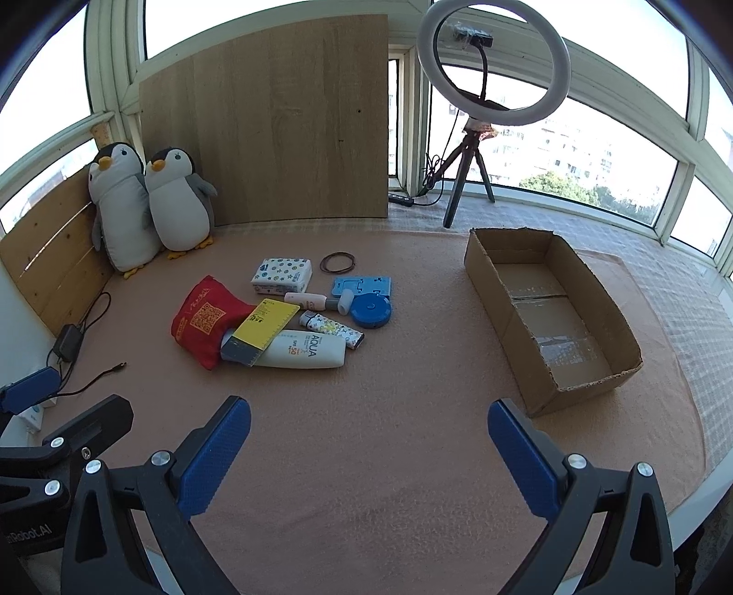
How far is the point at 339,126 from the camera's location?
1.346 feet

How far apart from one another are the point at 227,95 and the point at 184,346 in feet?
1.514

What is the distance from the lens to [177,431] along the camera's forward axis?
0.809 feet

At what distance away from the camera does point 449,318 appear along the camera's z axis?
0.345 meters

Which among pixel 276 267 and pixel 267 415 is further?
pixel 276 267

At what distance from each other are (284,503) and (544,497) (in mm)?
228

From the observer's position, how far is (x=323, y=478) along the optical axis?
0.225 m

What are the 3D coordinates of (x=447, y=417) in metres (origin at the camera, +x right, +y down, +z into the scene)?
(0.079, 0.099, 0.261)

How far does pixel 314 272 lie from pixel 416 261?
0.153 metres

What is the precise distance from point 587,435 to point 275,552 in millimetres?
338

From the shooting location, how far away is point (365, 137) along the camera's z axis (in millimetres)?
420

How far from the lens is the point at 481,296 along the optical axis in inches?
13.97

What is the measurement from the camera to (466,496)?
20.7 centimetres

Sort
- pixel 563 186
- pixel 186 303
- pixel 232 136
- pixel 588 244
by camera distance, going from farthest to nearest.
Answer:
pixel 563 186 > pixel 588 244 > pixel 232 136 > pixel 186 303

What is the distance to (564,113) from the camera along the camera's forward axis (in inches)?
16.42

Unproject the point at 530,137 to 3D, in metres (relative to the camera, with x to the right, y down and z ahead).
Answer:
(0.386, -0.428, 0.489)

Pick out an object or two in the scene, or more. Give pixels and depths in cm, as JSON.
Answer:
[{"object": "pink mat", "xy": [366, 435], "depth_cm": 25.3}, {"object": "cardboard box", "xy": [509, 311], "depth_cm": 28.1}]

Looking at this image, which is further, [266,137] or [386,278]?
[266,137]
